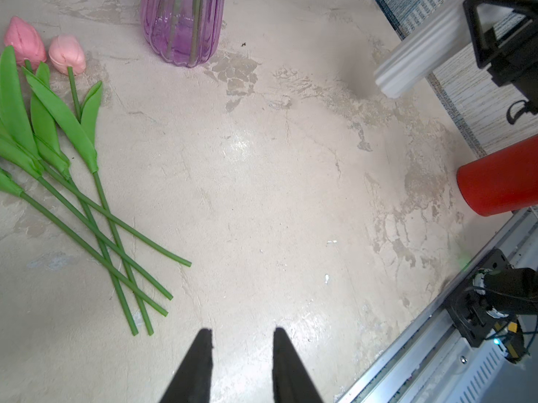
Prompt: from the fingertips, is the stem @ [25, 196] under 10 cm away
True or false?
Response: false

Prompt: Can you tell me the distance from the gripper's fingers to the pink tulip @ [22, 36]? Reply in plain English.
Response: Measured at the fingertips, my distance to the pink tulip @ [22, 36] is 35.0 cm.

